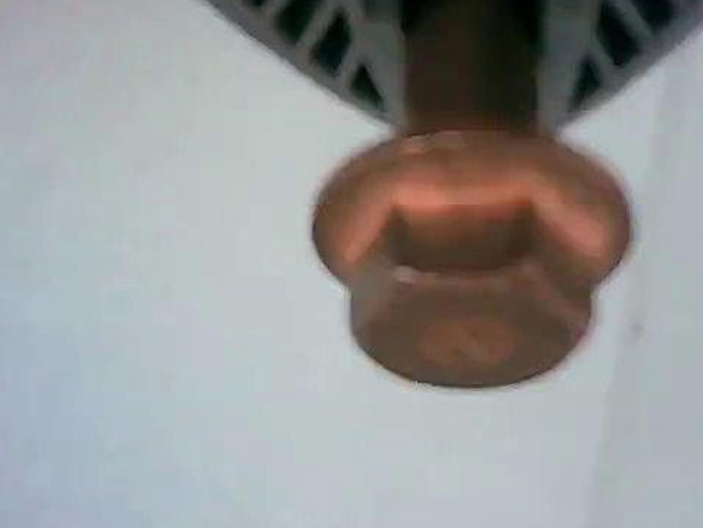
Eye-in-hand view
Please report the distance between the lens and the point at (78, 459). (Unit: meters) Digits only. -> 0.294
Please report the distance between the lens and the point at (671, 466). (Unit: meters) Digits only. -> 0.254
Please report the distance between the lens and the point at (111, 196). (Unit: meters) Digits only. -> 0.311
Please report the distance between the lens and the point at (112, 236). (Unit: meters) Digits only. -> 0.308
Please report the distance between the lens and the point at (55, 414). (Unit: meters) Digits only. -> 0.299
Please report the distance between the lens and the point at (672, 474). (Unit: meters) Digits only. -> 0.254
